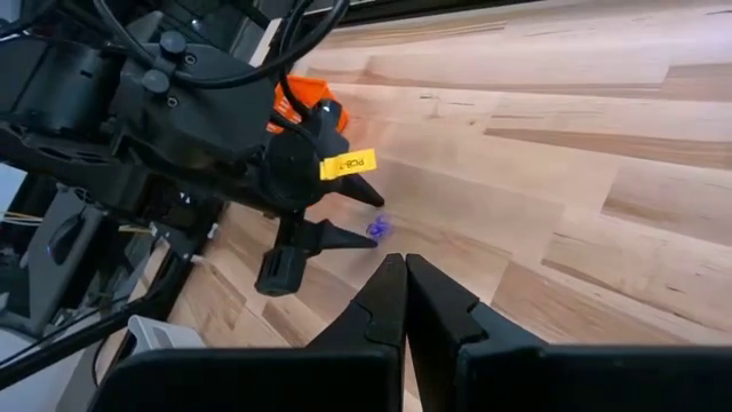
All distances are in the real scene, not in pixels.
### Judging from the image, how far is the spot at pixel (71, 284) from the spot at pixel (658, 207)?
Roughly 108.4 cm.

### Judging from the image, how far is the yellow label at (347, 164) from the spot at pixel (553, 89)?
Roughly 18.7 cm.

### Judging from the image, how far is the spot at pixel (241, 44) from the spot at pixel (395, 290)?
Roughly 357.2 cm.

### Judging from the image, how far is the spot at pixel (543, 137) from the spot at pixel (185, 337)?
Roughly 47.8 cm.

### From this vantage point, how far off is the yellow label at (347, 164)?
Roughly 24.7 cm.

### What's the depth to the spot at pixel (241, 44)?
Roughly 316.2 cm.

